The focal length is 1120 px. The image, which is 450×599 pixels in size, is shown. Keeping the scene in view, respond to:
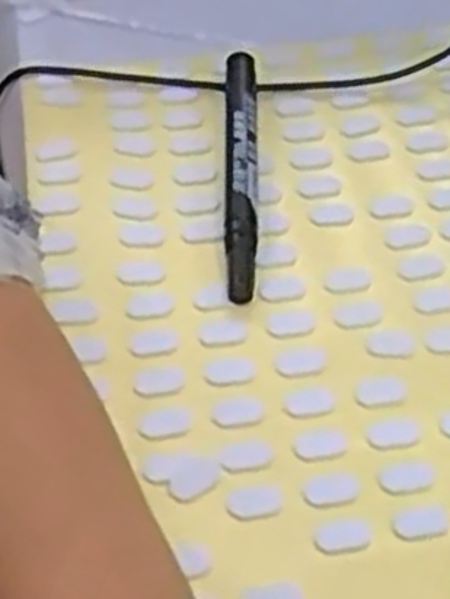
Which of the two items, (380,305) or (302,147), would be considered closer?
(380,305)

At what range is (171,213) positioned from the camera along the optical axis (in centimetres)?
45.7

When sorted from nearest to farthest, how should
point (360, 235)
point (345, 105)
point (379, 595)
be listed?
point (379, 595) → point (360, 235) → point (345, 105)

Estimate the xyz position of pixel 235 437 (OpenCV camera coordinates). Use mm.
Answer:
(4, 47, 391)

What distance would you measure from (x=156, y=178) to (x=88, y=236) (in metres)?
0.04

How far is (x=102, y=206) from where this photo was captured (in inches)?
18.17

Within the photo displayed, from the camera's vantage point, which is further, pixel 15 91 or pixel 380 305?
pixel 15 91

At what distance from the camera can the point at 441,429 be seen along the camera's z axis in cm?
38.7

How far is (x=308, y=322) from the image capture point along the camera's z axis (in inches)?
16.56

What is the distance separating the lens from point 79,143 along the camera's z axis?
0.48 m

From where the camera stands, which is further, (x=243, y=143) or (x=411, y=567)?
(x=243, y=143)

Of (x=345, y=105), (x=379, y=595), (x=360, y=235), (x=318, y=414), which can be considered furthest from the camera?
(x=345, y=105)

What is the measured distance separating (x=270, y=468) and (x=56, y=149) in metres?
0.18

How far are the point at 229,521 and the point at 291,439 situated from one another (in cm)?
3.7

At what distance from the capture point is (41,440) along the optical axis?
0.32 m

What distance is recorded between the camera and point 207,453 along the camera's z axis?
38.7 cm

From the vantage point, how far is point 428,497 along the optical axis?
371 millimetres

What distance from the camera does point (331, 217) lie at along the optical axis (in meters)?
0.46

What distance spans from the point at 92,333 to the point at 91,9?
20.9cm

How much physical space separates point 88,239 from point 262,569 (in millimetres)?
156

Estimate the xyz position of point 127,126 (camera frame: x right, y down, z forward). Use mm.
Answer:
(-43, -77, 493)

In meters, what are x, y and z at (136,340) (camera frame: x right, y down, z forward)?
(-0.033, 0.015, 0.416)
